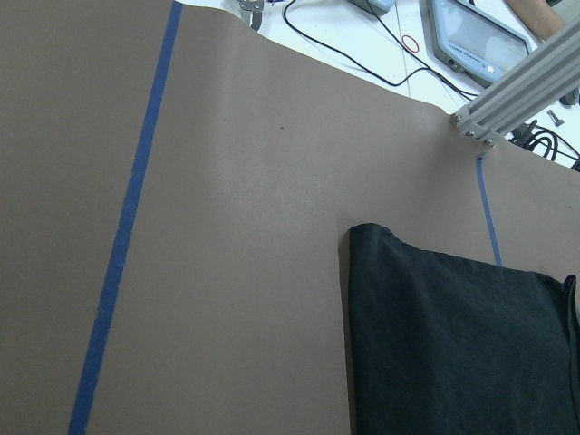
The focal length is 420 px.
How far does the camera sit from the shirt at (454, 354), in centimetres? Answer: 38.1 cm
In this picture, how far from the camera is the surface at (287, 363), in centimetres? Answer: 31.7 cm
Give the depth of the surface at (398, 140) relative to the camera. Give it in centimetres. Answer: 48.8 cm
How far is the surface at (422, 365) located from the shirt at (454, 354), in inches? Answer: 1.7 in
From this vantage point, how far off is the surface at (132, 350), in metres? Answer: 0.273 m
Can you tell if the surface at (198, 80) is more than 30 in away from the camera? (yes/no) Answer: no
